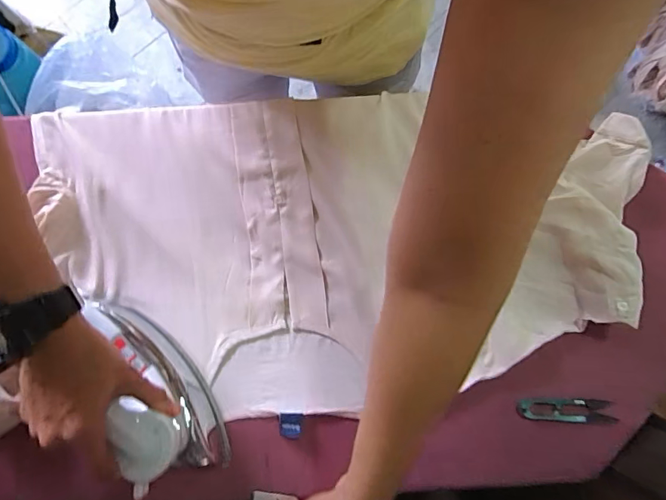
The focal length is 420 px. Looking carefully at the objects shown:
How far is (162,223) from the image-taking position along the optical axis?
19.91 inches

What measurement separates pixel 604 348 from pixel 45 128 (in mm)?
717

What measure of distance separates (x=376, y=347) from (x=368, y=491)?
0.113 meters

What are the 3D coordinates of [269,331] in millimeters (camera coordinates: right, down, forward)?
(-74, 92, 485)

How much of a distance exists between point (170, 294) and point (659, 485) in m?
0.511

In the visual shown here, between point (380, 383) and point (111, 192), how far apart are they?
39.2 cm

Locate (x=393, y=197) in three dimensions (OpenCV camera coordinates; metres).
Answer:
(0.073, -0.064, 0.513)

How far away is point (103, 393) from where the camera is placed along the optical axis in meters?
0.341

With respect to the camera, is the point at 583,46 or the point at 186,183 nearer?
the point at 583,46

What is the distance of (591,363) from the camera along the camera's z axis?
48.0 cm

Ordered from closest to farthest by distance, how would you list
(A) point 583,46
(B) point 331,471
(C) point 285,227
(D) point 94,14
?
1. (A) point 583,46
2. (B) point 331,471
3. (C) point 285,227
4. (D) point 94,14

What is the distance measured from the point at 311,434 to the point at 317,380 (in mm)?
58

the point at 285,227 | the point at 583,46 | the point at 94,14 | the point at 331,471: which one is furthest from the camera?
the point at 94,14

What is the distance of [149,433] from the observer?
0.359m

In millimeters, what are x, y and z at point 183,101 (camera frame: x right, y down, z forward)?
(-516, -510, 1429)

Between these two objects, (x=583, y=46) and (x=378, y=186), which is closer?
(x=583, y=46)

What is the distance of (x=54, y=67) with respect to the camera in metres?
0.930

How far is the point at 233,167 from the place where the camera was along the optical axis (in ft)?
1.701

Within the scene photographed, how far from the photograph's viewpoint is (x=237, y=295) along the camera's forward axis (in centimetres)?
49.1

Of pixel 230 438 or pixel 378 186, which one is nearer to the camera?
pixel 230 438

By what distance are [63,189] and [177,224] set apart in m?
0.144

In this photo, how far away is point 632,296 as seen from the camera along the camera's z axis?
0.447m

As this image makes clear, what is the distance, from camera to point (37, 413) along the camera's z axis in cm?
33.0
